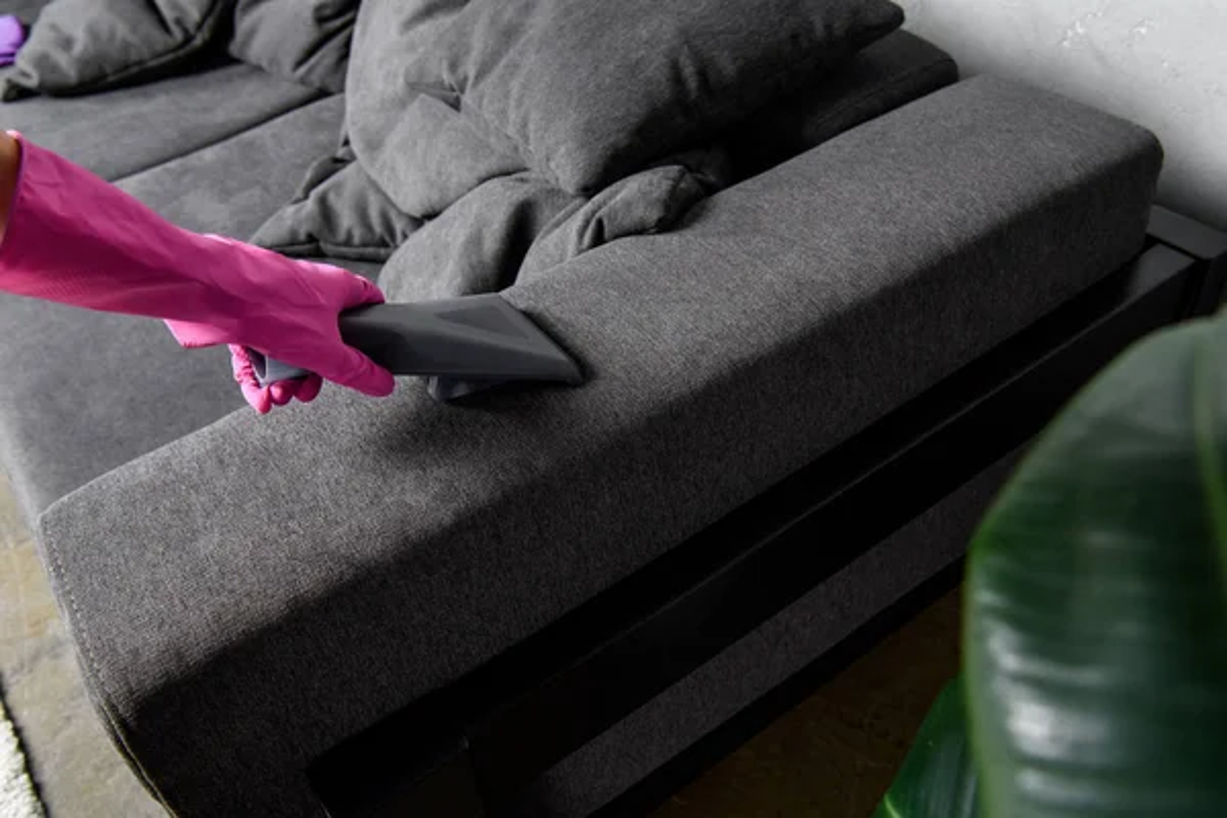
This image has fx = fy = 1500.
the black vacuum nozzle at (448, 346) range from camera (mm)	909
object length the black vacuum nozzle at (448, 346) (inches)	7.9
